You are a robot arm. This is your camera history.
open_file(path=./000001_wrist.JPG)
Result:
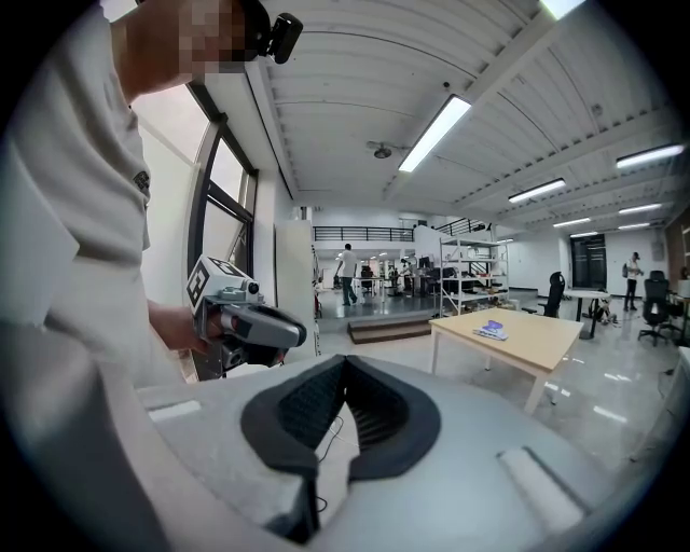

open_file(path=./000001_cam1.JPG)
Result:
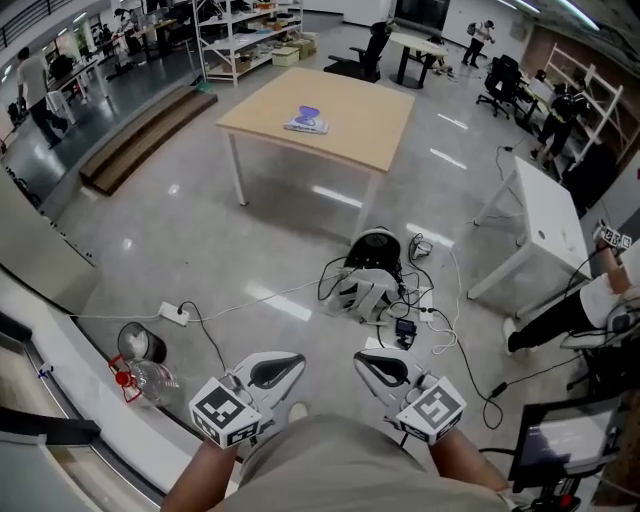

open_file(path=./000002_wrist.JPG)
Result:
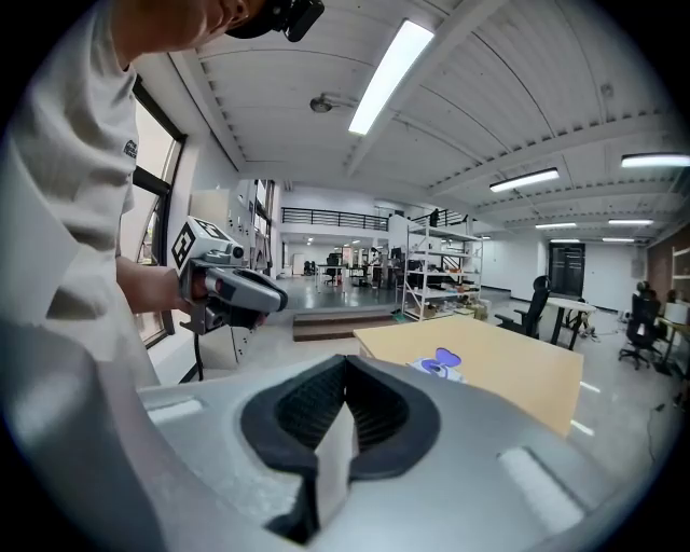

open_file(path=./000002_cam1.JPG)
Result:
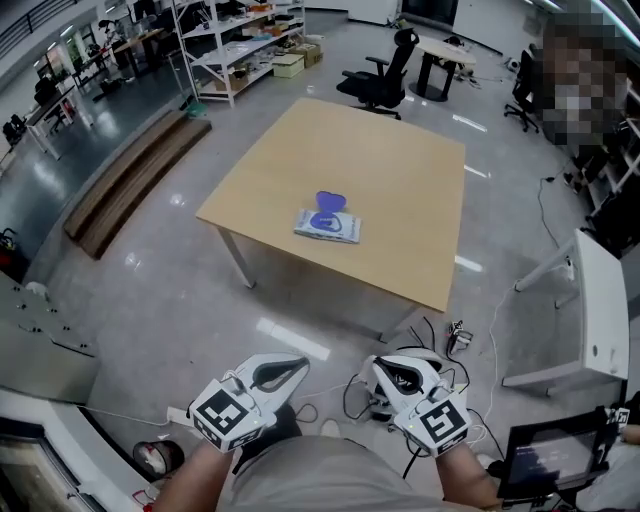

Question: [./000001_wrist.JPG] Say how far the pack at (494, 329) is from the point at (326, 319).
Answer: 301 centimetres.

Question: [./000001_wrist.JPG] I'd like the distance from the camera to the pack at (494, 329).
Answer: 85 centimetres.

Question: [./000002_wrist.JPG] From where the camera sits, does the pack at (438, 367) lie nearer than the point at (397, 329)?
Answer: Yes.

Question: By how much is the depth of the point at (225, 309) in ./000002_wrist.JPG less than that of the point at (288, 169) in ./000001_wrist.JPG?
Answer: 193 centimetres.

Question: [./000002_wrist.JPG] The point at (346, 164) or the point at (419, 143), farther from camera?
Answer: The point at (346, 164).

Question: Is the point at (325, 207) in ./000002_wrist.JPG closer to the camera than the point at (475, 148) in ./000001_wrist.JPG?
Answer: No.

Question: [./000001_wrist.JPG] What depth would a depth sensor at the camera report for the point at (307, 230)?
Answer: 194 centimetres.

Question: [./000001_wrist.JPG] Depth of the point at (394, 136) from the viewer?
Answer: 170 centimetres.

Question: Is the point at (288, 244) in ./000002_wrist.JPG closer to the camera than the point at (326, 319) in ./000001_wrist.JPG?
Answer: No.

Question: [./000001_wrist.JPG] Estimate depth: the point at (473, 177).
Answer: 237 centimetres.

